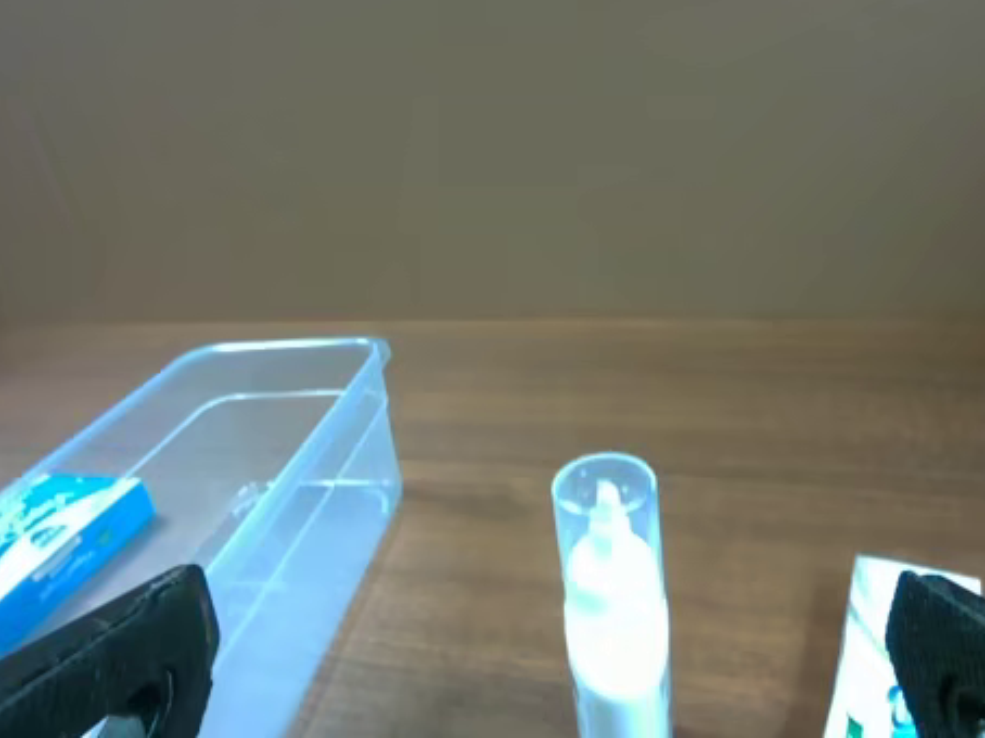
To place the bottle at the container near (252, 437), the robot would have to move it horizontally to the left in the image.
Judged by distance to the camera, the container near (252, 437) versus the bottle is farther.
